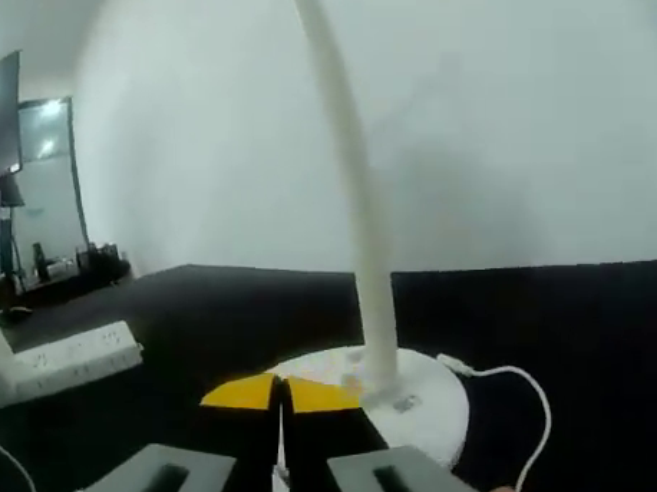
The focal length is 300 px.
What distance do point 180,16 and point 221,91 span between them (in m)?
0.372

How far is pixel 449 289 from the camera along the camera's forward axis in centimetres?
34.0

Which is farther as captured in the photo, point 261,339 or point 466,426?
point 261,339

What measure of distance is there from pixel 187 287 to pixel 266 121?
37.1cm

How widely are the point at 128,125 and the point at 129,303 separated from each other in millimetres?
895

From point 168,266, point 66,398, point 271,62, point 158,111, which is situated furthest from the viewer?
point 168,266

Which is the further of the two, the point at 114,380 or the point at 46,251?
the point at 46,251

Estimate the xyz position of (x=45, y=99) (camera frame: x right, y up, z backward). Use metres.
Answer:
(-2.519, 1.364, -1.614)

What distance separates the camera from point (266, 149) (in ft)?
1.868

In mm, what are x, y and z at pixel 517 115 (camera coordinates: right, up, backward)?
(242, 156, -301)

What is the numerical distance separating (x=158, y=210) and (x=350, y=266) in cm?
77.0

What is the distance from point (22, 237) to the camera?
5.343ft

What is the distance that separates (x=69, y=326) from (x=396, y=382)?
0.532 meters

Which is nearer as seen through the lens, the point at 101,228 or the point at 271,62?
the point at 271,62

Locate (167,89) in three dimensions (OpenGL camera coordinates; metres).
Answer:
(-0.476, 0.483, -0.744)

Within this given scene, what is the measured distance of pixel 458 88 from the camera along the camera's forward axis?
0.335 m

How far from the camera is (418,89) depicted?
368mm

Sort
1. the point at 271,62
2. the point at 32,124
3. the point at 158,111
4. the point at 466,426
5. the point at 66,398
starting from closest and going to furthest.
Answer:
the point at 466,426
the point at 66,398
the point at 271,62
the point at 158,111
the point at 32,124

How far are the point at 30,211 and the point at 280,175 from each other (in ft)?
8.912

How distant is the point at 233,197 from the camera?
66.5cm

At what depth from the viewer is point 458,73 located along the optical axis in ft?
1.077

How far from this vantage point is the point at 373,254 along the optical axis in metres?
0.148

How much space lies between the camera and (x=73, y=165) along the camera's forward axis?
1.935m
